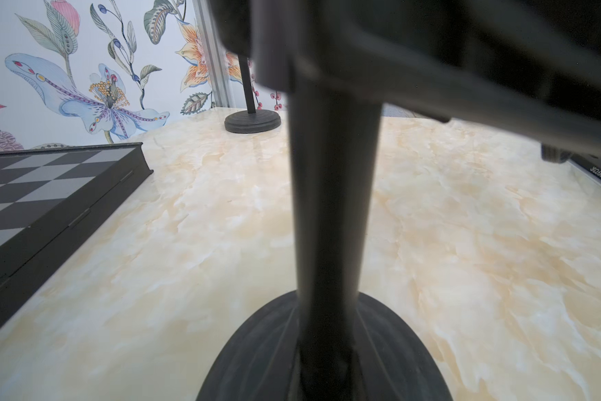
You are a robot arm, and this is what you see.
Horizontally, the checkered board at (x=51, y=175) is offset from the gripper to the left.
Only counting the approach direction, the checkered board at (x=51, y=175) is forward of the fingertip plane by 0.141 m.
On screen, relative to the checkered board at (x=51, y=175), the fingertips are lower.
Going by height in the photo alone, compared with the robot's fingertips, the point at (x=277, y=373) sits lower.
